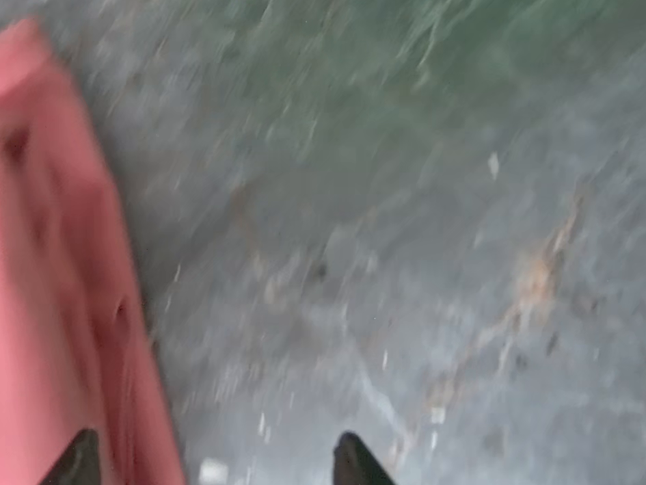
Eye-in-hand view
> What is the depth value of point 243,310, in mm?
159 mm.
> Point 247,69: less than 280 mm from camera?
Yes.
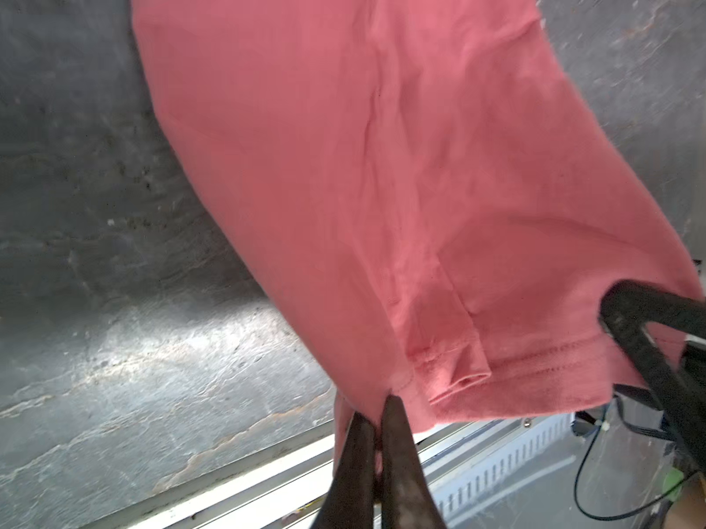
> What is the depth value of point 158,50, in mm?
136 mm.
> Point 426,40: less than 300 mm from camera?
Yes.
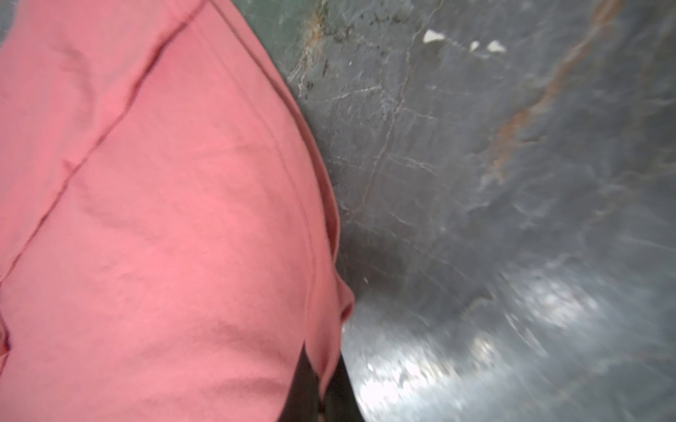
> What is the depth value of point 363,146, in mm?
114 mm.
> Point 195,150: less than 60 mm from camera?
No.
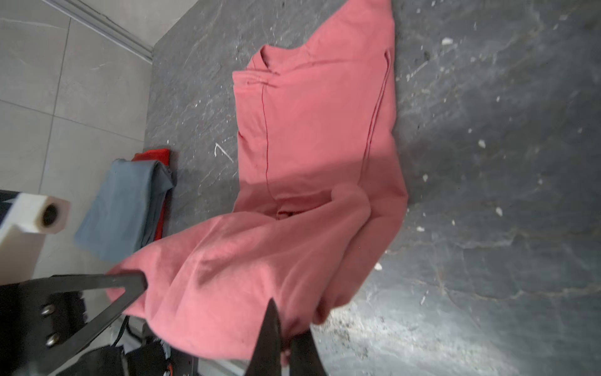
> What is the depth value of point 496,276, in mm?
172 mm.
> Point 492,170: less than 90 mm from camera?
No.
